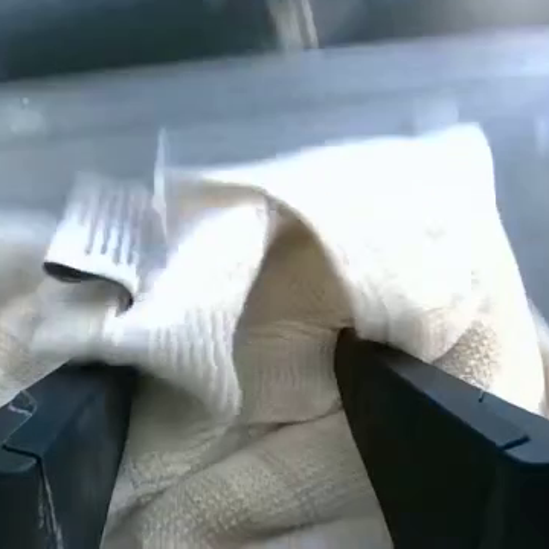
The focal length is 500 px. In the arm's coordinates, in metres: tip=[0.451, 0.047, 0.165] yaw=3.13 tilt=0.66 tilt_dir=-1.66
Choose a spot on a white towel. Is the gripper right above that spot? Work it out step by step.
White towel: pixel (333, 237)
Spot straight below the gripper: (250, 358)
Offset right in the image ≈ 0.015 m
Offset up in the image ≈ 0.021 m
Image right, in the arm's axes = (cos(yaw), sin(yaw)) = (cos(3.13), sin(3.13)) = (-1.000, 0.012)
Image up, in the arm's axes = (-sin(yaw), cos(yaw)) = (-0.012, -1.000)
Move = offset right * image right + offset up * image up = 0.015 * (-1.000, 0.012) + 0.021 * (-0.012, -1.000) = (-0.015, -0.021) m
Target = tip + move = (0.451, 0.047) + (-0.015, -0.021) = (0.436, 0.026) m
Length of the move = sqrt((-0.015)^2 + (-0.021)^2) = 0.026 m
Lined up (within 0.02 m)? 0.026 >= 0.02, so no
